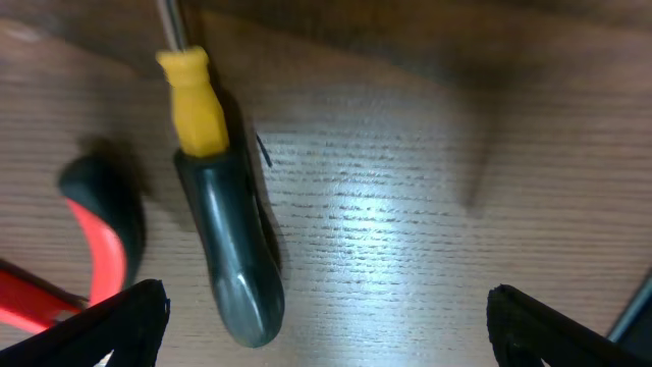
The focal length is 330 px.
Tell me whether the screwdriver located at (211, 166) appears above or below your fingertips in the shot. above
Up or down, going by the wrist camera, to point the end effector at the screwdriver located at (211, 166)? up
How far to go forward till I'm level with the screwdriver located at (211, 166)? 6mm
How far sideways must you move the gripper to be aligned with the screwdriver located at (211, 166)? left 28mm
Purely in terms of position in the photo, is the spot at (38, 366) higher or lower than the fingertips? lower
